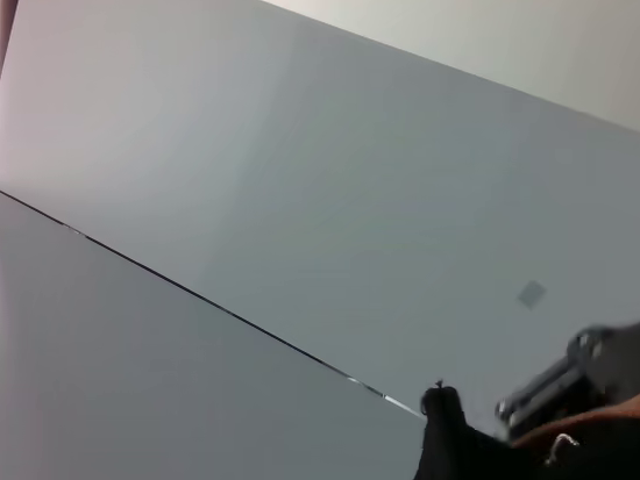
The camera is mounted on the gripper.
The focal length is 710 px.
Operator: For this photo, is the point at (92, 28) or the point at (51, 395) closer to the camera?
Robot: The point at (51, 395)
Operator: Quick one: the point at (321, 295) or the point at (555, 6), which is farther out from the camera?
Robot: The point at (555, 6)
Operator: How much distance separates the camera from the point at (45, 289), in m?
Robot: About 0.867 meters
Operator: Q: distance between the point at (555, 6) and the point at (321, 295), in m?
Robot: About 1.395 meters
Operator: What's the camera's distance to the point at (552, 345), in m?
Robot: About 0.796 meters
Operator: 0.3 meters — is the point at (568, 306) closer than that to the camera? Yes or no?
Robot: No
Operator: Judging from the image, how far is the point at (45, 289) from the point at (552, 345), in m?
Robot: About 0.600 meters
